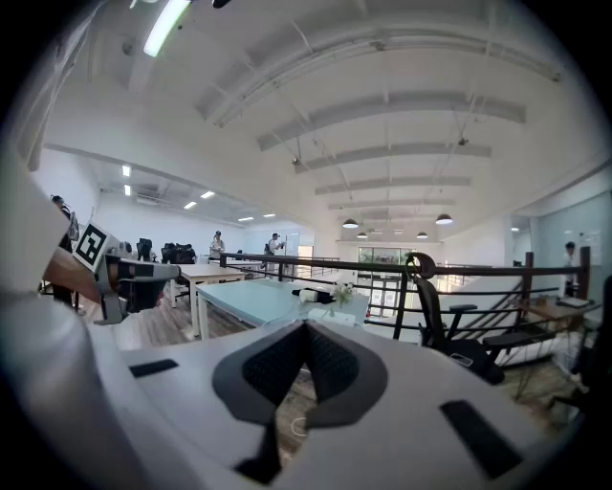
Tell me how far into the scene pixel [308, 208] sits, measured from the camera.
~206.1 inches

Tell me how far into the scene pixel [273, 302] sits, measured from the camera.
~33.8 inches

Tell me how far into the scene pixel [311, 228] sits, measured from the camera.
~220.8 inches

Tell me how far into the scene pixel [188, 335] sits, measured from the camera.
~51.0 inches

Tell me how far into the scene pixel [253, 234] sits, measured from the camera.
~243.8 inches

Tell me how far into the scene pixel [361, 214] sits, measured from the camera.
~246.9 inches

